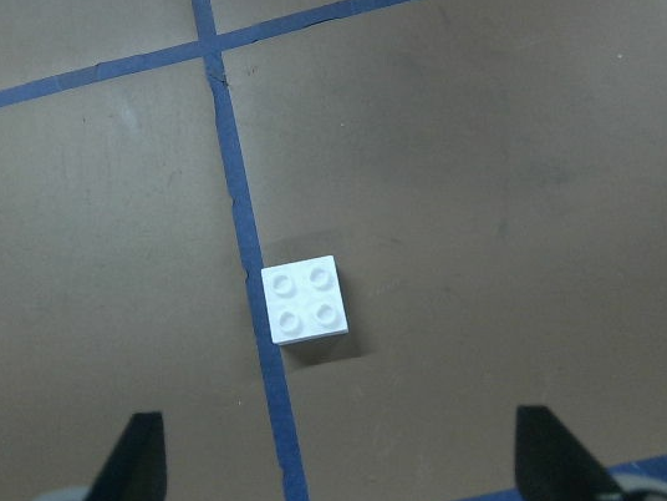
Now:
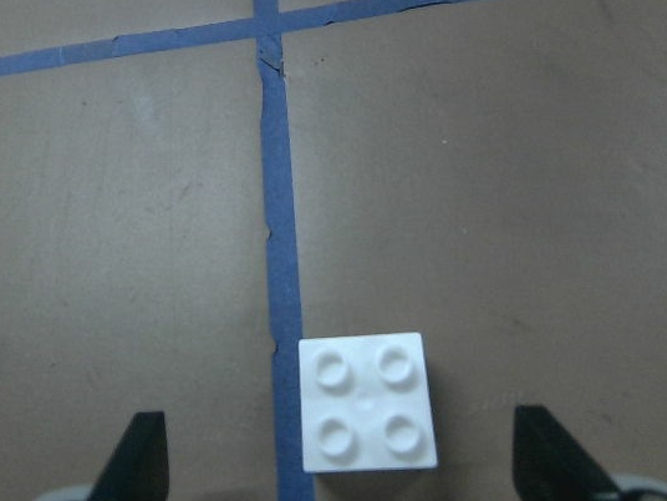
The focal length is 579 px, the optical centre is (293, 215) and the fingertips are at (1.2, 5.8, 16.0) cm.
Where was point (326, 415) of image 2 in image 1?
[282, 310]
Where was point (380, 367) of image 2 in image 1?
[310, 279]
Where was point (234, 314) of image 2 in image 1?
[217, 257]
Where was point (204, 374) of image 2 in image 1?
[204, 298]
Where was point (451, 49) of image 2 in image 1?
[341, 55]
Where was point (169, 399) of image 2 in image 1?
[183, 316]
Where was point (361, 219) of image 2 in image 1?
[292, 185]
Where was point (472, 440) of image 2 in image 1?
[371, 312]
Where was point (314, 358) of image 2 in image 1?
[271, 278]
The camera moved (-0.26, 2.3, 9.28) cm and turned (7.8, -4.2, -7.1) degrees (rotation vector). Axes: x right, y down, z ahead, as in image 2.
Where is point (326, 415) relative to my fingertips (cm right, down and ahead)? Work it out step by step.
Match in image 1: (282, 310)
Lens distortion: small, but the parallax is too slight for a reliable depth
Estimated depth: about 14.3 cm
Right of the camera = (x - centre x) * depth / focal length = (326 - 293) * 14.3 / 579 = 0.8 cm
Down from the camera = (y - centre y) * depth / focal length = (415 - 215) * 14.3 / 579 = 4.9 cm
Offset = (right, down, depth) - fingertips = (0.8, 4.9, 14.3) - (1.2, 5.8, 16.0) = (-0.4, -0.9, -1.7) cm
Between the fingers? maybe
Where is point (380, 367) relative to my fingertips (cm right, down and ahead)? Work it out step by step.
Match in image 1: (310, 279)
Lens distortion: small
Without the rotation = (310, 279) rotated by (-7.8, 4.2, 7.1) degrees = (340, 365)
Disparity in x = 340 - 380 = -40 px
Pixels from centre = 340 - 293 = 47 px
Depth = (focal length * move right - pixels from centre * move ahead) / disparity = (579 * (-0.26) - 47 * 9.28) / (-40) = (-150.54 - 436.16) / (-40) = -586.7 / (-40) = 14.7 cm
Right of the camera = (x - centre x) * depth / focal length = (380 - 293) * 14.7 / 579 = 2.2 cm
Down from the camera = (y - centre y) * depth / focal length = (367 - 215) * 14.7 / 579 = 3.9 cm
Offset = (right, down, depth) - fingertips = (2.2, 3.9, 14.7) - (1.2, 5.8, 16.0) = (1.0, -1.9, -1.3) cm
Between the fingers? no
